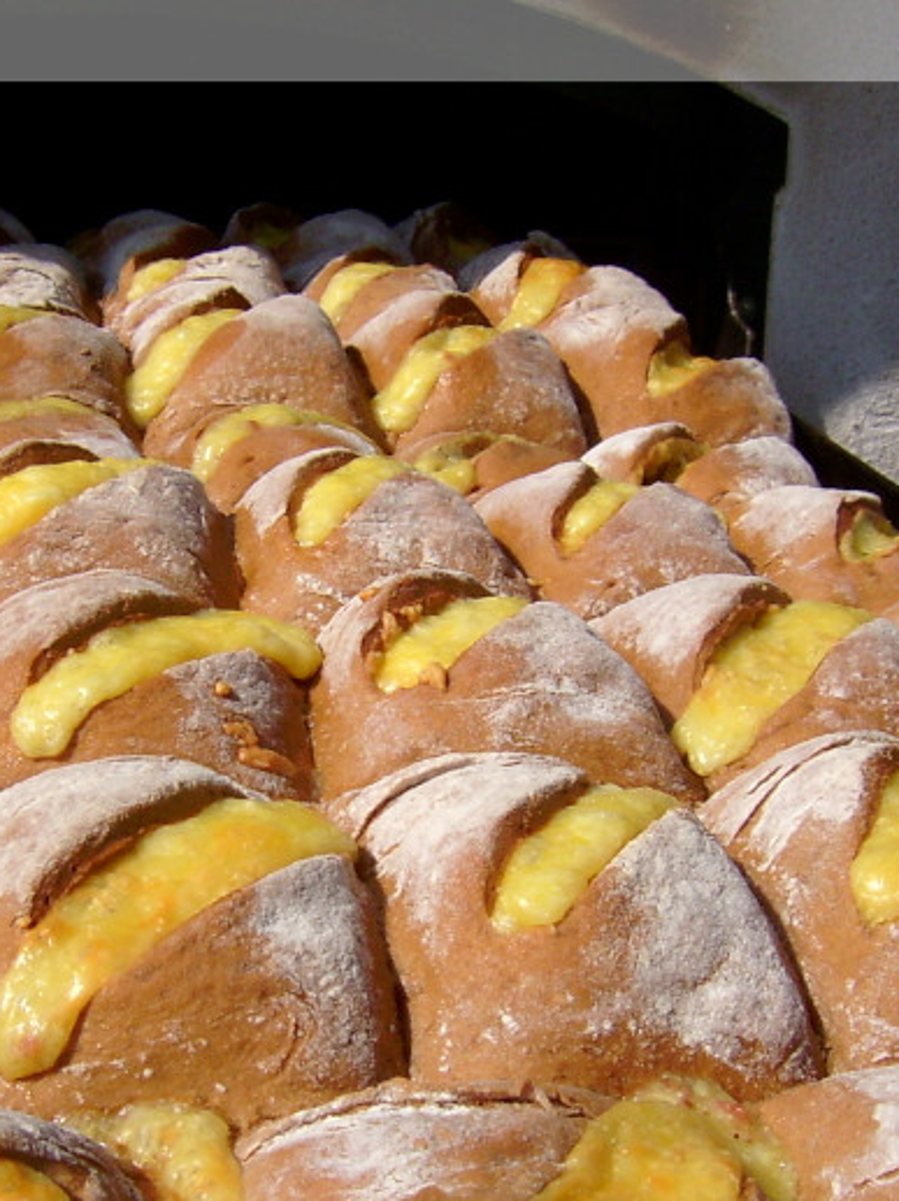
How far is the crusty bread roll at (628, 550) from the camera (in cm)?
80.8
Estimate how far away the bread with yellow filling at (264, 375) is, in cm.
91.3
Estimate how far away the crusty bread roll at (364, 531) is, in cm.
77.6
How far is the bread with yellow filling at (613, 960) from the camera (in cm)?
59.2
